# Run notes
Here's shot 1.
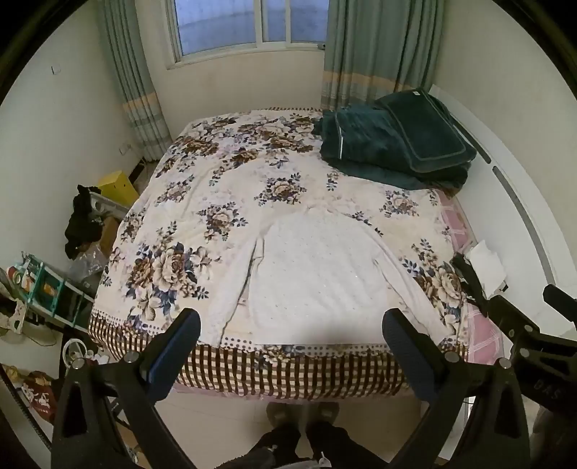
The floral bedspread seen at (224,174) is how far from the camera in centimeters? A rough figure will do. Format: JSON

{"answer_cm": 105}

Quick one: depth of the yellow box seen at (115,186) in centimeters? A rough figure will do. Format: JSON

{"answer_cm": 130}

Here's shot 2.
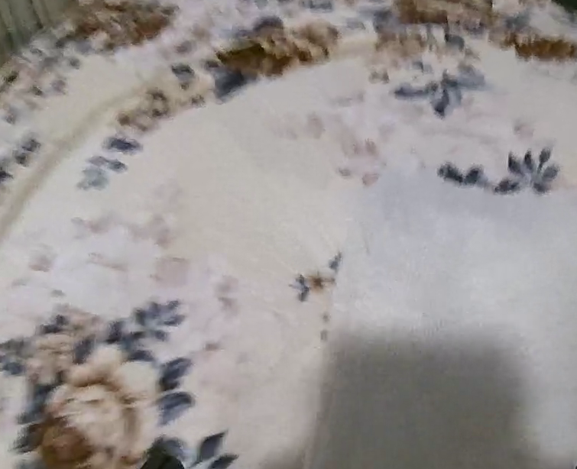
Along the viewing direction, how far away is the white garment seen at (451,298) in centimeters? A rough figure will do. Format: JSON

{"answer_cm": 32}

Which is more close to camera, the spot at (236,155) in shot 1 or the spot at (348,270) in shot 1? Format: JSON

{"answer": "spot at (348,270) in shot 1"}

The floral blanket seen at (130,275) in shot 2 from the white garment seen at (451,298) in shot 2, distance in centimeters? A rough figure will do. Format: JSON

{"answer_cm": 25}

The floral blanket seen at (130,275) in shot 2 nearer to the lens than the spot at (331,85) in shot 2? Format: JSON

{"answer": true}

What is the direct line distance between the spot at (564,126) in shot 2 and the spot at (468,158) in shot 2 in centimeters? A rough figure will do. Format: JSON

{"answer_cm": 13}

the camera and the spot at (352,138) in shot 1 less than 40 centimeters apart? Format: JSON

{"answer": false}

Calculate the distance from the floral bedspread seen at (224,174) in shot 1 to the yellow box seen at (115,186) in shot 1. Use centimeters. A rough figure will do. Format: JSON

{"answer_cm": 108}

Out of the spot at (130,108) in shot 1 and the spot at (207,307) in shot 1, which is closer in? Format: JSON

{"answer": "spot at (207,307) in shot 1"}

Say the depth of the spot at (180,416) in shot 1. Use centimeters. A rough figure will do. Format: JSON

{"answer_cm": 82}

